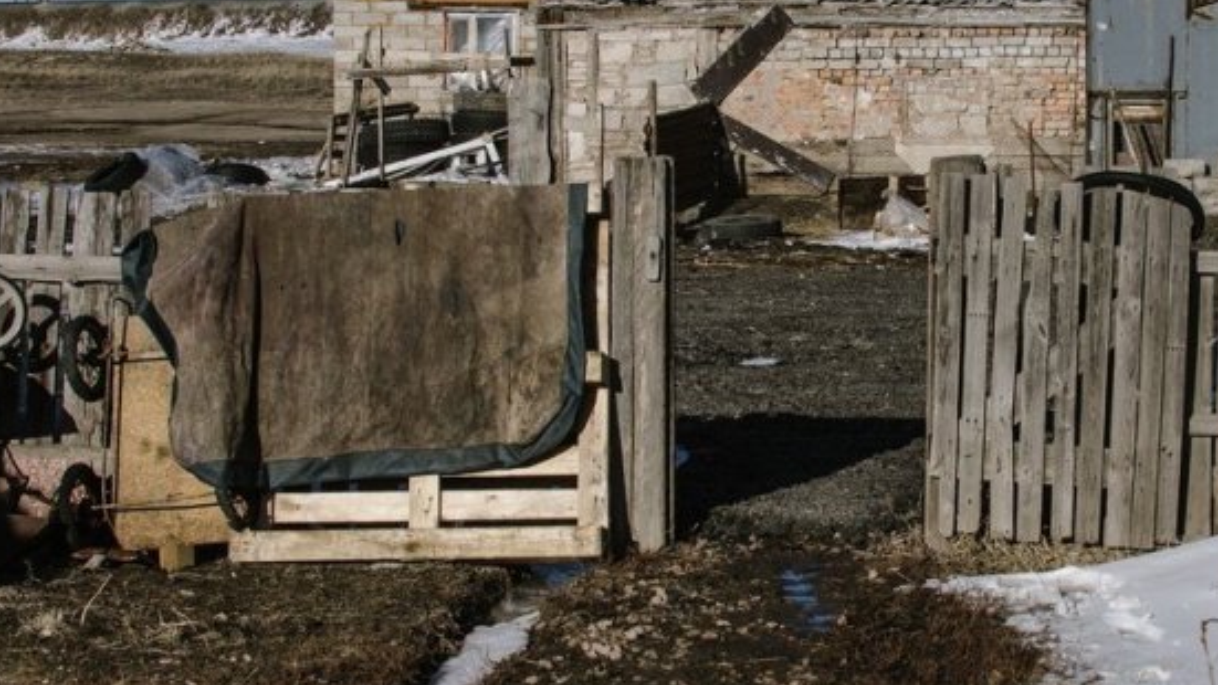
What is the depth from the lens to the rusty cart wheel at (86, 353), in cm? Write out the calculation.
Edge pixels: (88, 314), (83, 402)
Physical size across the line of sight ≈ 38.5 cm
Apparent size = sqrt((88 - 83)^2 + (402 - 314)^2) = 88 px
Focal length ≈ 1820 px
Depth = focal length * physical size / apparent size = 1820 * 38.5 / 88 = 796.2 cm
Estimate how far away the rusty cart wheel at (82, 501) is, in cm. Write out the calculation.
Edge pixels: (72, 463), (86, 549)
Physical size across the line of sight ≈ 37.0 cm
Apparent size = sqrt((86 - 72)^2 + (549 - 463)^2) = 87 px
Depth = focal length * physical size / apparent size = 1820 * 37.0 / 87 = 774.0 cm
